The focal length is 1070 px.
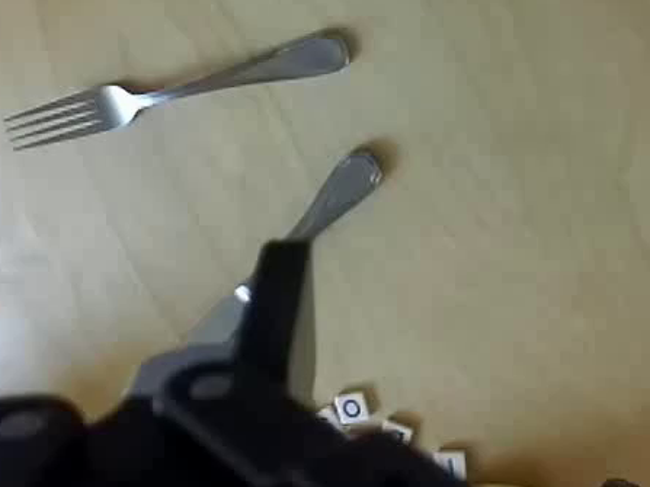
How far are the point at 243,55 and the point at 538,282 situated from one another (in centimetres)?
22.0

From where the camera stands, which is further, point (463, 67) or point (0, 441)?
point (463, 67)

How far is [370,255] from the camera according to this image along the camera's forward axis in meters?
0.647

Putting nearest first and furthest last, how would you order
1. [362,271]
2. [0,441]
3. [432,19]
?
[0,441], [432,19], [362,271]

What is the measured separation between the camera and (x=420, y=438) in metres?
0.674

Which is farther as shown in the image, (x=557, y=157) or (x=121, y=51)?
(x=121, y=51)

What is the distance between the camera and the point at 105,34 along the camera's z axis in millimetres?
652

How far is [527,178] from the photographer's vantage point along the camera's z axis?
0.608 metres

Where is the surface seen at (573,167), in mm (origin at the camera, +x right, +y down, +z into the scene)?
(142, -43, 599)

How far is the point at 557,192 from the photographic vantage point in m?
0.606

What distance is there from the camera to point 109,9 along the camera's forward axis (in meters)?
0.647

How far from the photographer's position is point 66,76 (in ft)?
2.190

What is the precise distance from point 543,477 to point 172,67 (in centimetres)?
33.7

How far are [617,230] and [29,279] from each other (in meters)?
0.378

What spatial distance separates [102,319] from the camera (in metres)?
0.710

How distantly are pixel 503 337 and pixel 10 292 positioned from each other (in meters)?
0.324

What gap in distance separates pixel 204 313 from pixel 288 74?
0.548 feet

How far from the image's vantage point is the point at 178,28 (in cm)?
63.8

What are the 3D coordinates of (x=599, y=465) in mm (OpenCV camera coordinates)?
(167, 134, 649)

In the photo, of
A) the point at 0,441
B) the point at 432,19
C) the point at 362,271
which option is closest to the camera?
the point at 0,441

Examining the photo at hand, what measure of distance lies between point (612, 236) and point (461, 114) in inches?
4.40

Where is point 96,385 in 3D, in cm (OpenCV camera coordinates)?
(-14.9, 9.2, 72.6)

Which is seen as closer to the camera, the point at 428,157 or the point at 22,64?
the point at 428,157
